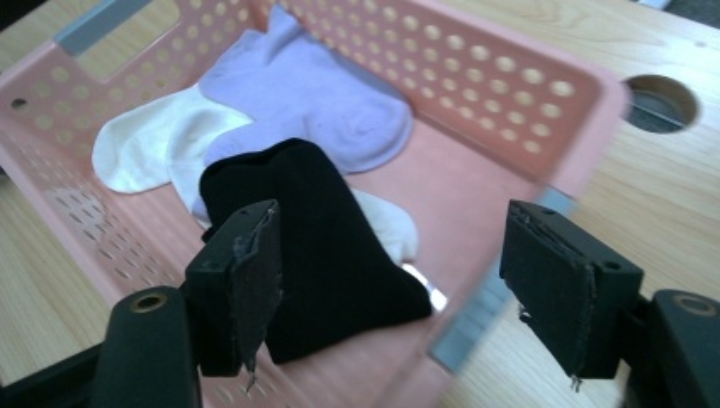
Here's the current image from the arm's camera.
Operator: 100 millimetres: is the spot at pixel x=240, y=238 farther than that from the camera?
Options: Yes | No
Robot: No
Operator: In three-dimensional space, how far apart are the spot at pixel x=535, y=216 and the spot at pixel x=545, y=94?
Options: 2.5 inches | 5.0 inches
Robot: 5.0 inches
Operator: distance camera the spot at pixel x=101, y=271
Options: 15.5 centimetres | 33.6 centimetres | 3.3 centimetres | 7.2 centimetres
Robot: 15.5 centimetres
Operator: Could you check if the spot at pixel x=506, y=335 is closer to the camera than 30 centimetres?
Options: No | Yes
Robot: Yes
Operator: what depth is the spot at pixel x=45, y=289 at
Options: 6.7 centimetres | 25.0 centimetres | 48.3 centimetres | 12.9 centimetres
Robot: 25.0 centimetres
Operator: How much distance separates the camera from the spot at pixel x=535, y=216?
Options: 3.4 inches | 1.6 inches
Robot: 3.4 inches
